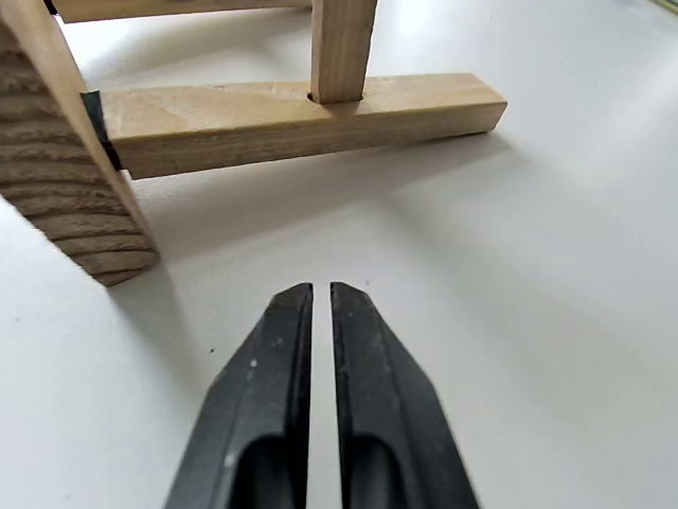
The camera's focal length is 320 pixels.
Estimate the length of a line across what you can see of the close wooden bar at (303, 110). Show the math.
Real span ≈ 3.4 cm
Opposite edges: (302, 83), (307, 155)
Span in pixels = √((307 - 302)² + (155 - 83)²) = 72 px
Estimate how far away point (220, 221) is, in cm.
14.4
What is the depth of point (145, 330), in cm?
11.6
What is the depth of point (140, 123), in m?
0.119
